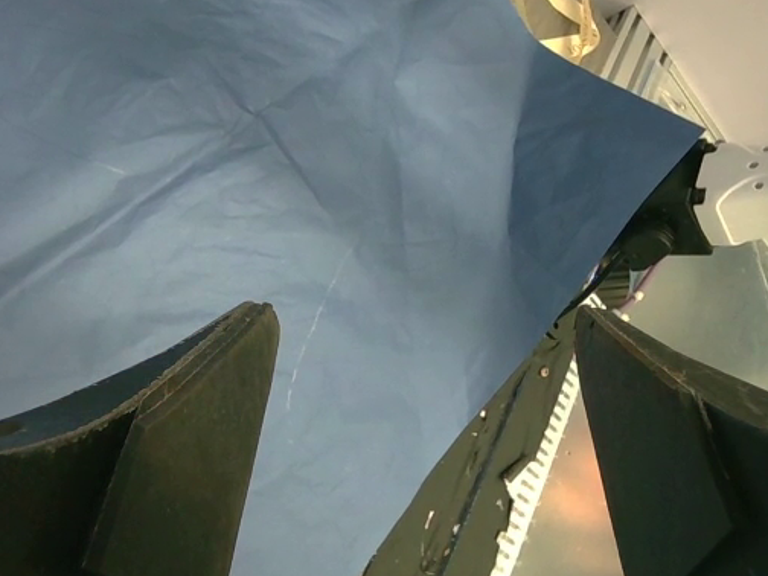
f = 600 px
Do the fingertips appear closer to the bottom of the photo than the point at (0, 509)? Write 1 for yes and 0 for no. 0
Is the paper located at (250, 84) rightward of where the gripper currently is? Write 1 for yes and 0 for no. 0
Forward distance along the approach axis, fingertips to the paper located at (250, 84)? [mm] 247 millimetres
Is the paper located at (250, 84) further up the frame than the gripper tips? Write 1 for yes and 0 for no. 1
